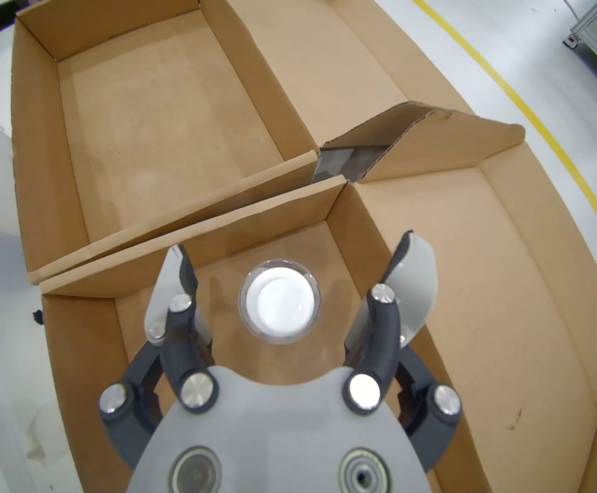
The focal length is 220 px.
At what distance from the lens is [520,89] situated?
1.162 meters

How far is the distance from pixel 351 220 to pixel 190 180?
6.41 inches

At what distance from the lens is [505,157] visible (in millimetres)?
238

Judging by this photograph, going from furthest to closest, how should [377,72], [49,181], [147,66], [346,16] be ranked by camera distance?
[346,16] > [377,72] > [147,66] > [49,181]

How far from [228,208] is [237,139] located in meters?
0.115

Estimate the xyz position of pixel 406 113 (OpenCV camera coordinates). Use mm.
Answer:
(74, -79, 139)

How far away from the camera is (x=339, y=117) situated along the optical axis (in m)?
0.185

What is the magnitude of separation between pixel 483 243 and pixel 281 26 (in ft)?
0.936

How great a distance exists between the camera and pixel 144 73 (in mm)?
255

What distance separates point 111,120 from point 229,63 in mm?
151

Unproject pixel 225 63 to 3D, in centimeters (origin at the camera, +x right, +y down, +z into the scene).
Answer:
(-7.8, -21.0, 26.2)

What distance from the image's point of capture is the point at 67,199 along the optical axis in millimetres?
198

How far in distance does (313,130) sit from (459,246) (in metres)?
0.148

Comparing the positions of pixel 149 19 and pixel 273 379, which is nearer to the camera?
pixel 273 379

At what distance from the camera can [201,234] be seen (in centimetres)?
14.4

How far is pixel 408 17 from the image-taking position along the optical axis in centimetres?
124.0

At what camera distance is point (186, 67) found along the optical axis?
0.849ft

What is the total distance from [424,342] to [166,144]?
0.288 meters

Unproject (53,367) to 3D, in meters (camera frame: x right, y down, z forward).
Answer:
(-0.139, 0.077, 0.119)

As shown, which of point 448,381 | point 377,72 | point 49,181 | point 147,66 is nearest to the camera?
point 448,381

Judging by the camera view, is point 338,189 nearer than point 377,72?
Yes

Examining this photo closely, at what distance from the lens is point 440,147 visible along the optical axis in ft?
0.535
